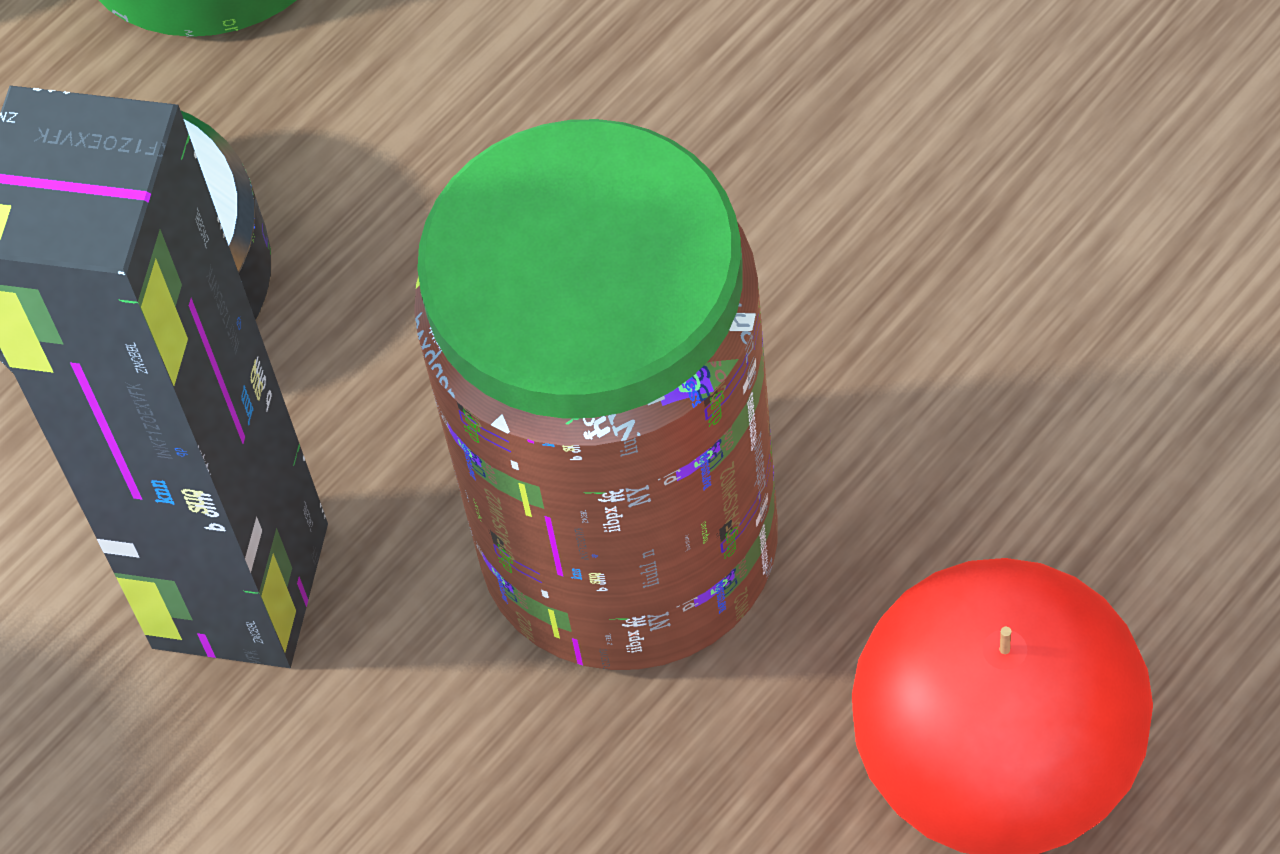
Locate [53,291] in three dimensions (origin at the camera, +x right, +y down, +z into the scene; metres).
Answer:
(-0.126, -0.029, 0.673)

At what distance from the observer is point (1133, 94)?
0.903 metres

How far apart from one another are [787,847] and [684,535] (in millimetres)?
93

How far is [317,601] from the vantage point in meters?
0.845

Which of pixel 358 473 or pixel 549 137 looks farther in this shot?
pixel 358 473

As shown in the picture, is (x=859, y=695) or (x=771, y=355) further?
(x=771, y=355)

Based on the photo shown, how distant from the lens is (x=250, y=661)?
32.89 inches

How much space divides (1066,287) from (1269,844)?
6.74 inches

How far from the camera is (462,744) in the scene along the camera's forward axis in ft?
2.694

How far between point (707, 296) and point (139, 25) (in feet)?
0.966

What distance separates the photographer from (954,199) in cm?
89.1

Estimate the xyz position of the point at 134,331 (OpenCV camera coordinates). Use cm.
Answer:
(-11.0, -2.1, 68.2)

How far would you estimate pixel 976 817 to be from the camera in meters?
0.751

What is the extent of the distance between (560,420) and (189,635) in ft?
0.535

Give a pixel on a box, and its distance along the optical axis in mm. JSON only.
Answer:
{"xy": [153, 374], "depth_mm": 698}

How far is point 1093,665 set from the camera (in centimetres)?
75.0

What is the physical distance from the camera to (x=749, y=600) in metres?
0.822

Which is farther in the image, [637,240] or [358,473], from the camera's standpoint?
[358,473]
